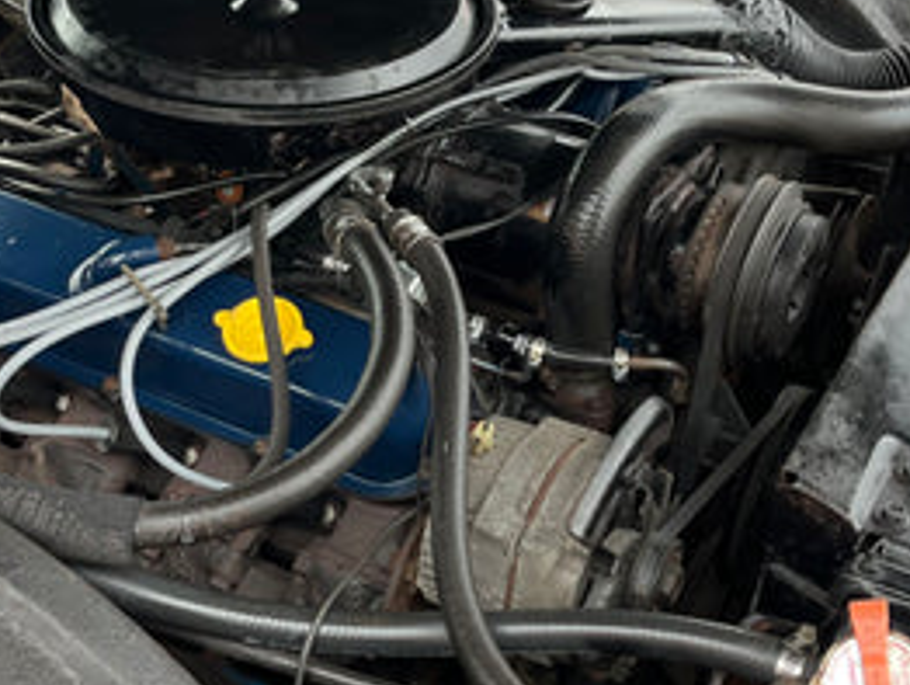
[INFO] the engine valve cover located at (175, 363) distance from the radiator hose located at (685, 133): 0.44 m
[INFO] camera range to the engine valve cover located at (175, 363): 1.76 m
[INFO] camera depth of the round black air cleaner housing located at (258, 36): 1.77 m
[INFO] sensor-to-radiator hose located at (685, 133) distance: 1.81 m
